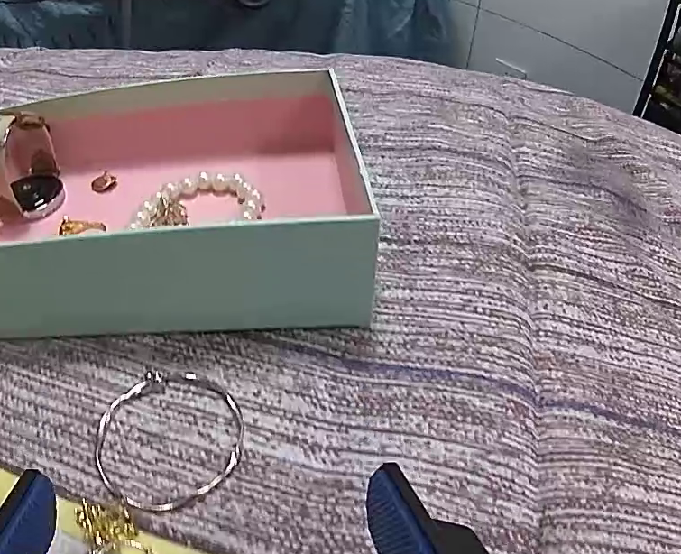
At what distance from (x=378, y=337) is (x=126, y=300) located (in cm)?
9.5

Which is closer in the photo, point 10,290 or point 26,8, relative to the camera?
point 10,290

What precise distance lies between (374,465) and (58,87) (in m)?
0.400

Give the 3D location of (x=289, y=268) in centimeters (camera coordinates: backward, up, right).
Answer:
(-18.9, 0.3, -1.7)

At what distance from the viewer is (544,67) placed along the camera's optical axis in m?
1.210

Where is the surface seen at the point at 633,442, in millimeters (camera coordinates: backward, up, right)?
(-174, -55, 109)

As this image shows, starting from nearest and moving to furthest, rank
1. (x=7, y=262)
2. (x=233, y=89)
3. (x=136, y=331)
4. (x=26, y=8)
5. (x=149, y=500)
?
(x=149, y=500), (x=7, y=262), (x=136, y=331), (x=233, y=89), (x=26, y=8)

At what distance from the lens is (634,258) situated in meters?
0.251

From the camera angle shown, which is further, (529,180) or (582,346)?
(529,180)

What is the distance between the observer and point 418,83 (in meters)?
0.399

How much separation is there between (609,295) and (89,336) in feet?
0.740

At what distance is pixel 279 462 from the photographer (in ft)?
0.549

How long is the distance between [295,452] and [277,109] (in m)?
0.197

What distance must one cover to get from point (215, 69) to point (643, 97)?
0.616 m

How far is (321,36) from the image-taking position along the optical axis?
0.853m

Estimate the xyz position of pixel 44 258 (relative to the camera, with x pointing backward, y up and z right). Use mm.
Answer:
(-173, 8, -102)

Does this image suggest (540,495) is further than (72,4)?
No

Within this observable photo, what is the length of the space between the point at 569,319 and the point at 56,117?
0.938ft

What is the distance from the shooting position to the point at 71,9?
0.965 m

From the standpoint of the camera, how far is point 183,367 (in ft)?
0.635

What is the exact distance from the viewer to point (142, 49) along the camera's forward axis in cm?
86.5

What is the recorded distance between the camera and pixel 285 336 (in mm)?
208

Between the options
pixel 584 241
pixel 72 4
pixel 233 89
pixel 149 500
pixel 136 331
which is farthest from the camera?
pixel 72 4
